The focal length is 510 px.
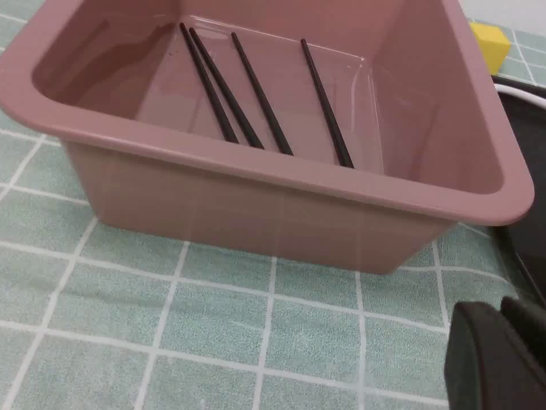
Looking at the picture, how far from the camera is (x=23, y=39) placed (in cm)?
21.0

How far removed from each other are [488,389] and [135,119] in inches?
11.31

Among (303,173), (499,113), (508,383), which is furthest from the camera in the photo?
(499,113)

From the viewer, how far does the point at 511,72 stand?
503mm

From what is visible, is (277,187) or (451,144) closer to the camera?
(277,187)

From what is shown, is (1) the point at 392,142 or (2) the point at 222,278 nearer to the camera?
(2) the point at 222,278

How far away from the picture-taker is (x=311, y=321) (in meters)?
0.251

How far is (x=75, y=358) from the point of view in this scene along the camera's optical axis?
216 mm

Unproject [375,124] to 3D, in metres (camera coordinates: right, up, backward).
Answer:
(0.077, 0.061, -0.384)

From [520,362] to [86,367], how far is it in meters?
0.178

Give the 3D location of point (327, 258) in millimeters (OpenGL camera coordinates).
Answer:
(29, -28, -269)

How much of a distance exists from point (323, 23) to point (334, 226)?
24.9 centimetres

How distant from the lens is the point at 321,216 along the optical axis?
23.0 cm

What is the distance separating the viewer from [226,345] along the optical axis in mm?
233

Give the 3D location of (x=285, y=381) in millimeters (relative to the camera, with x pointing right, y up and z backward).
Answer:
(6, -78, -227)

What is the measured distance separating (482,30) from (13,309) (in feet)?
1.478

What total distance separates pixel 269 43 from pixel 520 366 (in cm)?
38.1

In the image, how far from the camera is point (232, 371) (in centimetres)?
22.5

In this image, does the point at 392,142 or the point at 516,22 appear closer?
the point at 392,142

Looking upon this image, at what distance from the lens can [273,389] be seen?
0.223 metres

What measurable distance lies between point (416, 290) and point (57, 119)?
196 millimetres

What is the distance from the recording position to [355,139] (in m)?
0.366

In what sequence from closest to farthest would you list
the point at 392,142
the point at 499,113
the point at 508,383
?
the point at 508,383
the point at 499,113
the point at 392,142
